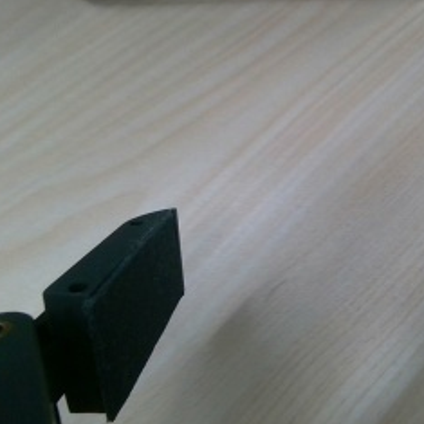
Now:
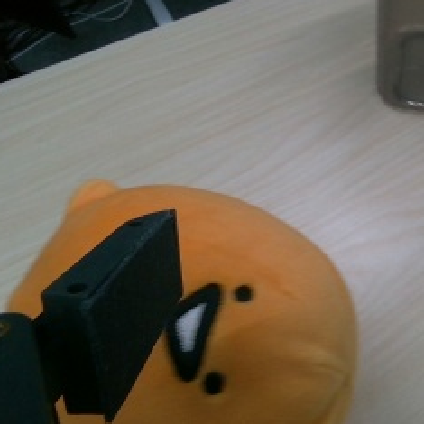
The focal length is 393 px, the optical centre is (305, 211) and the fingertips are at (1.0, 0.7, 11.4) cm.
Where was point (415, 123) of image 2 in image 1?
[126, 20]
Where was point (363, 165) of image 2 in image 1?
[18, 106]
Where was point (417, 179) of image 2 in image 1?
[111, 116]
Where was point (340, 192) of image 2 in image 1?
out of view
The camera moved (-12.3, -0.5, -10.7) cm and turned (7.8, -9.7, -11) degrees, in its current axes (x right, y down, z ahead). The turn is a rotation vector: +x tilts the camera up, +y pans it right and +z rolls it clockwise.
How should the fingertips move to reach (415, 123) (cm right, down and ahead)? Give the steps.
Same point in image 1: (126, 20)
Lens distortion: small
With the camera's turn undone = (126, 20) rotated by (-7.8, 9.7, 11) degrees = (238, 69)
Shift in x = 238 - 415 = -177 px
Pixels from centre = 238 - 305 = -67 px
Depth = (focal length * move right - pixels from centre * move ahead) / shift = (393 * (-12.3) - (-67) * (-10.7)) / (-177) = (-4833.9 - 716.9) / (-177) = -5550.8 / (-177) = 31.4 cm
Right of the camera = (x - centre x) * depth / focal length = (415 - 305) * 31.4 / 393 = 8.8 cm
Down from the camera = (y - centre y) * depth / focal length = (123 - 211) * 31.4 / 393 = -7.0 cm
Offset = (right, down, depth) - fingertips = (8.8, -7.0, 31.4) - (1.0, 0.7, 11.4) = (7.8, -7.7, 20.0) cm
Would the fingertips close on that exact spot? no
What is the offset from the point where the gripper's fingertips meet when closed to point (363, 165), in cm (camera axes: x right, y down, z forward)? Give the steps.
Same point in image 1: (18, 106)
Lens distortion: small
With the camera's turn undone = (18, 106) rotated by (-7.8, 9.7, 11) degrees = (133, 128)
Shift in x = 133 - 363 = -230 px
Pixels from centre = 133 - 305 = -172 px
Depth = (focal length * move right - pixels from centre * move ahead) / shift = (393 * (-12.3) - (-172) * (-10.7)) / (-230) = (-4833.9 - 1840.4) / (-230) = -6674.3 / (-230) = 29.0 cm
Right of the camera = (x - centre x) * depth / focal length = (363 - 305) * 29.0 / 393 = 4.3 cm
Down from the camera = (y - centre y) * depth / focal length = (165 - 211) * 29.0 / 393 = -3.4 cm
Offset = (right, down, depth) - fingertips = (4.3, -3.4, 29.0) - (1.0, 0.7, 11.4) = (3.3, -4.1, 17.6) cm
Would the fingertips close on that exact spot? no
